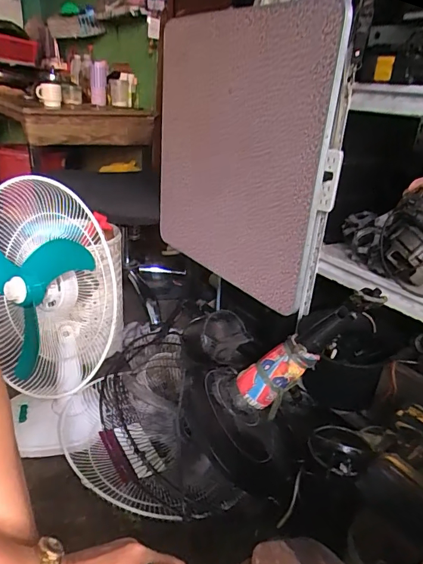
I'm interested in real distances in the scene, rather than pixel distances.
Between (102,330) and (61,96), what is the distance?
1.396 metres

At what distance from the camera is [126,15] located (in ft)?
6.664

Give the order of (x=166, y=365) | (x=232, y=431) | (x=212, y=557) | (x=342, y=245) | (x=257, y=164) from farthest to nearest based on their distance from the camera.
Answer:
1. (x=342, y=245)
2. (x=166, y=365)
3. (x=257, y=164)
4. (x=232, y=431)
5. (x=212, y=557)

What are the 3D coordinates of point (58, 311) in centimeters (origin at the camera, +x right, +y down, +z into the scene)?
(-31.5, 6.0, 86.4)

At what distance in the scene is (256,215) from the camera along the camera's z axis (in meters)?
0.929

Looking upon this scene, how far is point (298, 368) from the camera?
81.0 cm

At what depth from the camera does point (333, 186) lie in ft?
3.092

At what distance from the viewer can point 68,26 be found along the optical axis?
2423 mm

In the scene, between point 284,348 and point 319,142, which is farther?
point 284,348

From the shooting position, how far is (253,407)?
845 millimetres

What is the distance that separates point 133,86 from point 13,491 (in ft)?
7.115

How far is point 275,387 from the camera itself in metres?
0.819

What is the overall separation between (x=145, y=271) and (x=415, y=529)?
122.1cm

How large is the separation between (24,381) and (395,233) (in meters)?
0.838

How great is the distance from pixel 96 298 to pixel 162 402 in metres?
0.381

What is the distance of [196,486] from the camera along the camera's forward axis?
751 mm

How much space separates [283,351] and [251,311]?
531 millimetres

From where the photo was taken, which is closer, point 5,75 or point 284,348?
point 284,348

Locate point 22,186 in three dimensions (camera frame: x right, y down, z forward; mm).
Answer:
(-359, -182, 801)

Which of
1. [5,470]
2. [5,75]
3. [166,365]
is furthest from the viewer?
[5,75]

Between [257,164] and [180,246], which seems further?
[180,246]

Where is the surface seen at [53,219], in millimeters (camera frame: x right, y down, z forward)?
(-312, -124, 835)

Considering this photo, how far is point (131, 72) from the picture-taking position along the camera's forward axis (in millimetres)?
2254
